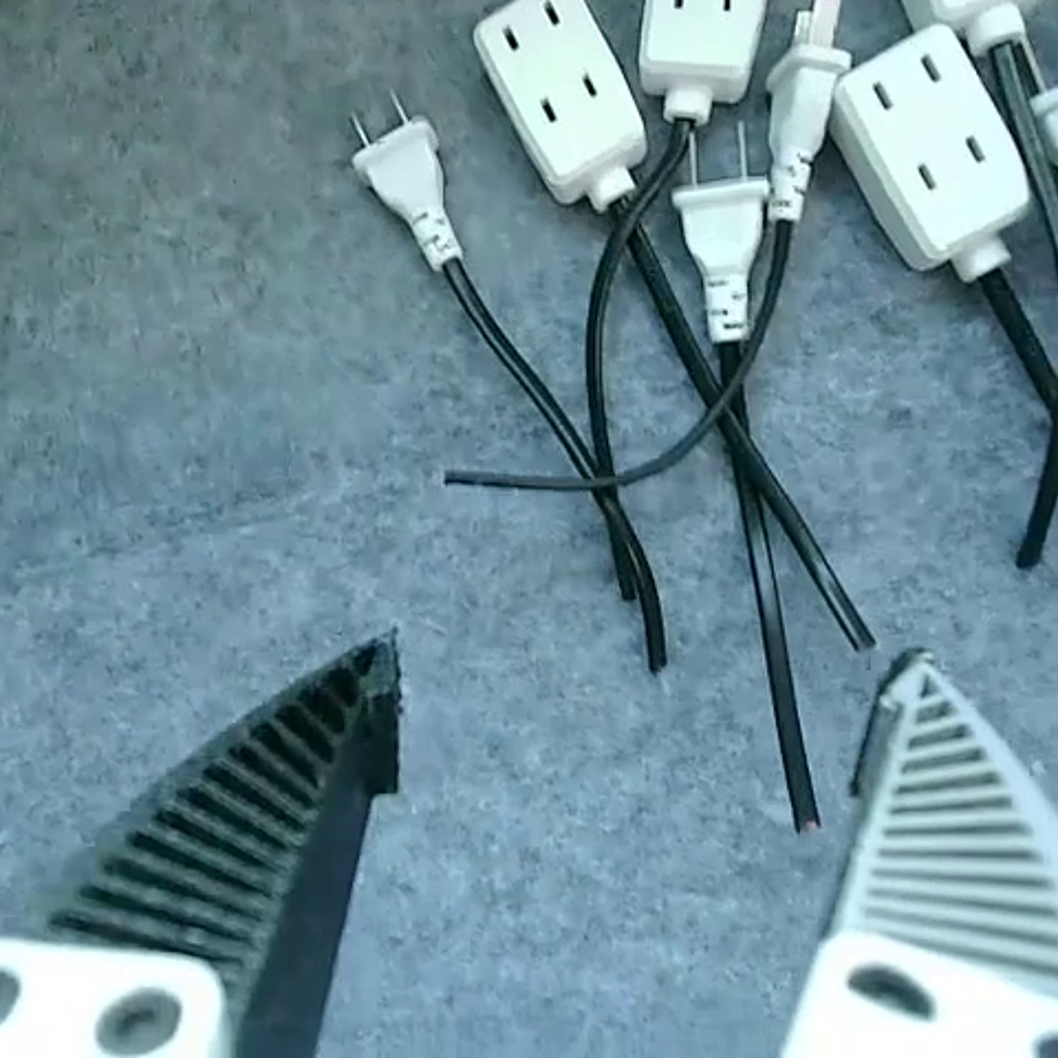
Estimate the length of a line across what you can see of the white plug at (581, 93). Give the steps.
Physical span ≈ 3.1 cm
Edge pixels: (516, 127), (622, 73)
Span in pixels = √((622 - 516)² + (127 - 73)²) = 119 px
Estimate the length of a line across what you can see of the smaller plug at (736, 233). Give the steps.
Physical span ≈ 1.9 cm
Edge pixels: (689, 246), (764, 226)
Span in pixels = √((764 - 689)² + (246 - 226)²) = 78 px
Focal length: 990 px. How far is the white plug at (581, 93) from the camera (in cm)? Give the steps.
Distance from the camera = focal length × physical span / span in pixels = 990 × 3.1 / 119 = 25.8 cm
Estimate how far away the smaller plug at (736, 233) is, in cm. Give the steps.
Distance from the camera = focal length × physical span / span in pixels = 990 × 1.9 / 78 = 24.1 cm
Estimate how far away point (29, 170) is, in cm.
32.2
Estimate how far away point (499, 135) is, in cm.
28.5
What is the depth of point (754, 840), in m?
0.266
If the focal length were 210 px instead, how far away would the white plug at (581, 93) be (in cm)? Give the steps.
Distance from the camera = focal length × physical span / span in pixels = 210 × 3.1 / 119 = 5.5 cm
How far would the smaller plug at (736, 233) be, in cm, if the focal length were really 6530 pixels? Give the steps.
Distance from the camera = focal length × physical span / span in pixels = 6530 × 1.9 / 78 = 159.1 cm
